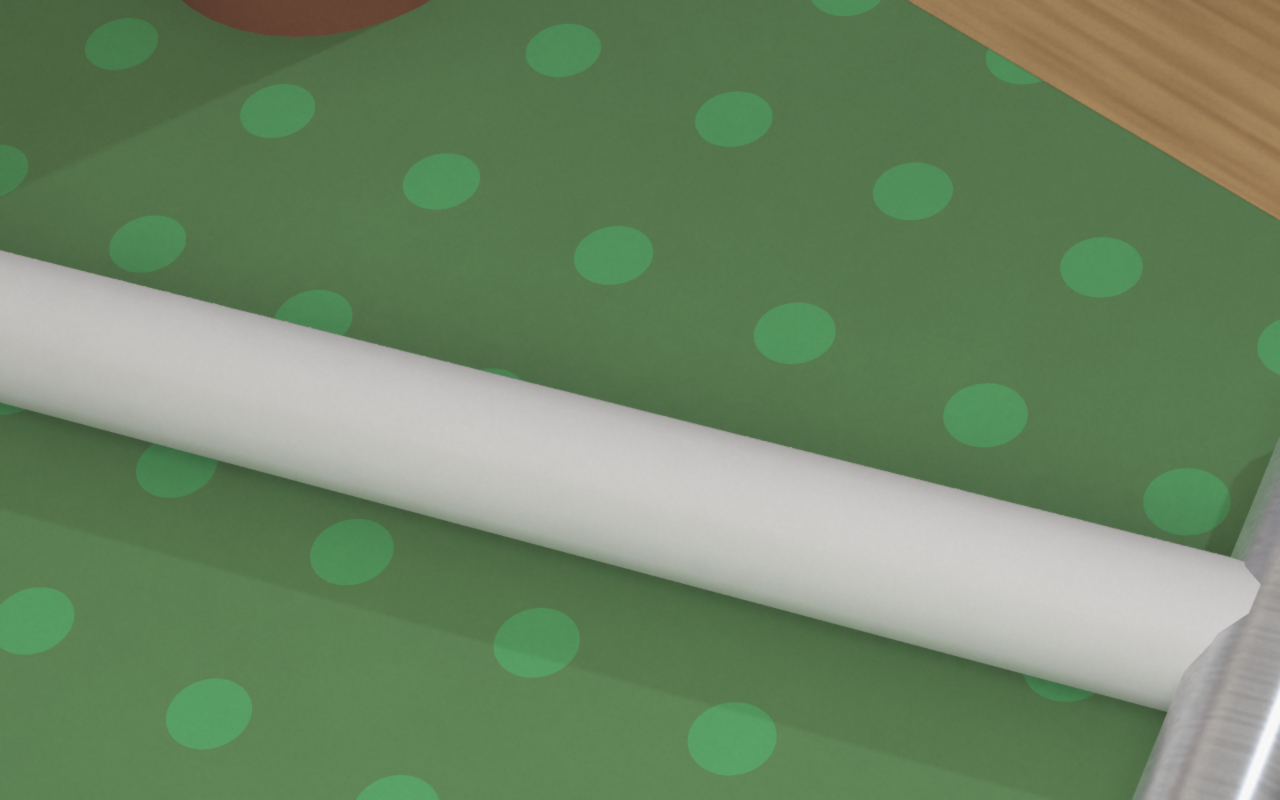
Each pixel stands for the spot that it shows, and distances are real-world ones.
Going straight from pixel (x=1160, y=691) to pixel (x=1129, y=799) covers 2 cm.
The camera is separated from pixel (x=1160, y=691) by 56 cm.
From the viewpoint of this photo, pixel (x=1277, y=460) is 58 cm away.
